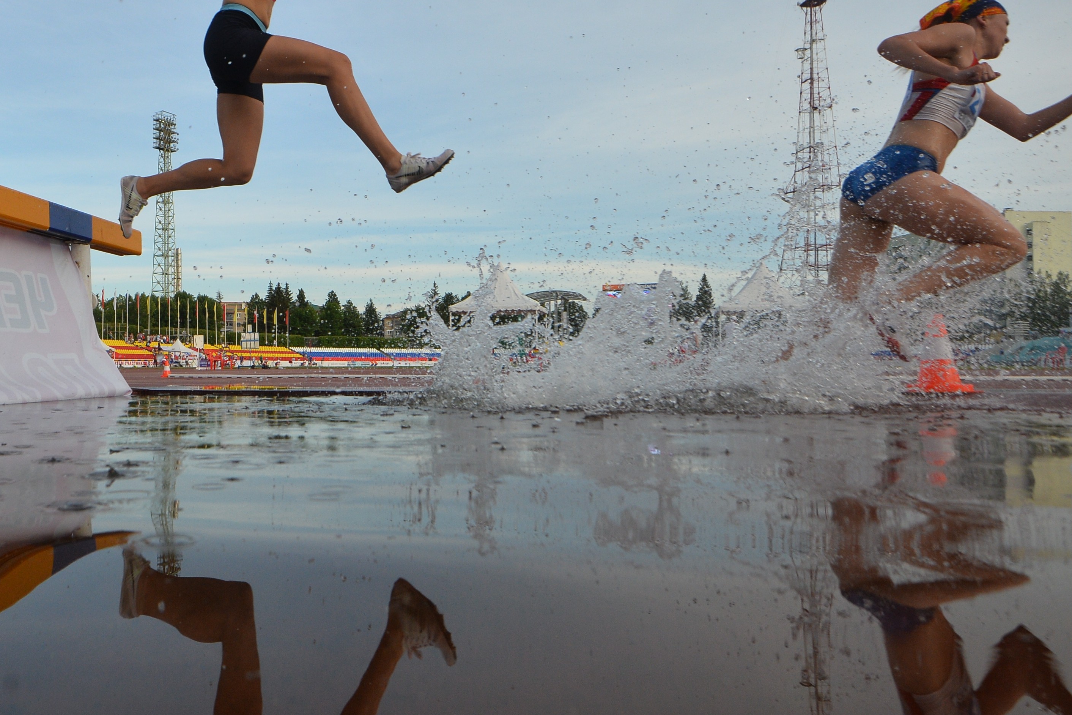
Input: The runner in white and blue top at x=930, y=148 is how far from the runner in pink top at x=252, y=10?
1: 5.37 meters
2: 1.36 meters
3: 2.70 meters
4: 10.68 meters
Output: 3: 2.70 meters
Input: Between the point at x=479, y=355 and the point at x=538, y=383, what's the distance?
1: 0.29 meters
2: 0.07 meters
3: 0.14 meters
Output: 1: 0.29 meters
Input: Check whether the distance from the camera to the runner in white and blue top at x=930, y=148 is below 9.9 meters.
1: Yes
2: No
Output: 1: Yes
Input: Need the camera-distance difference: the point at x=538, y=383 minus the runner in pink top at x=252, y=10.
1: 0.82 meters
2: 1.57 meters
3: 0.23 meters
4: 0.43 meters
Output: 1: 0.82 meters
